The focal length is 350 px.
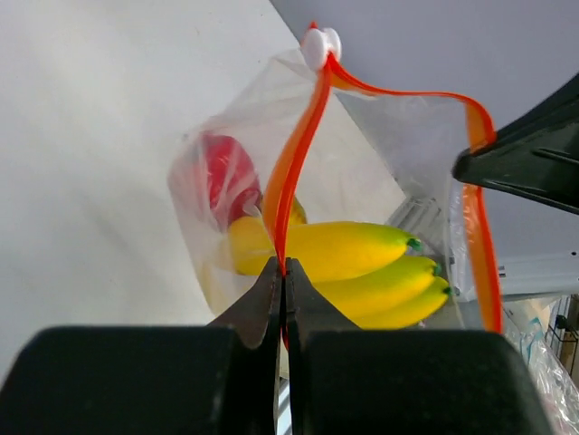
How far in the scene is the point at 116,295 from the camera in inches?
16.01

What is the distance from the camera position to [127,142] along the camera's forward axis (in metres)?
0.469

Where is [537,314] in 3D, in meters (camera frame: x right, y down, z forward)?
(0.569, 0.214, 0.803)

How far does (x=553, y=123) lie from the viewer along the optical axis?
0.164 metres

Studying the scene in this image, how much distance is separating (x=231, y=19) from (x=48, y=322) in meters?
0.572

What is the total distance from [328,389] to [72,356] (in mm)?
24

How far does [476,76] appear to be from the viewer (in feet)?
2.105

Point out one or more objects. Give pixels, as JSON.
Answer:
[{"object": "white slider", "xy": [318, 44]}, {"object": "red-orange zipper", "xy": [295, 172]}, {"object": "red fruit", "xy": [221, 181]}]

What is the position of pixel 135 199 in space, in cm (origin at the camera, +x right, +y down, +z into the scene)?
(-20.0, -2.7, 45.2)

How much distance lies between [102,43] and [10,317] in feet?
1.229

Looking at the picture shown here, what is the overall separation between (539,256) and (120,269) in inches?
31.12

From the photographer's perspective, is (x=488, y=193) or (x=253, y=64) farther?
(x=488, y=193)

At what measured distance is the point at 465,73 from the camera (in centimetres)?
64.9

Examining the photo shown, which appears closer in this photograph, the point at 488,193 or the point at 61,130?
the point at 61,130

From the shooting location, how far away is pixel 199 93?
556mm

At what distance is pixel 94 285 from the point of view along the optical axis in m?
0.398

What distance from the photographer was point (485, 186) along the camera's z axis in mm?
181

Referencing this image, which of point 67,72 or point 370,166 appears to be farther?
point 370,166
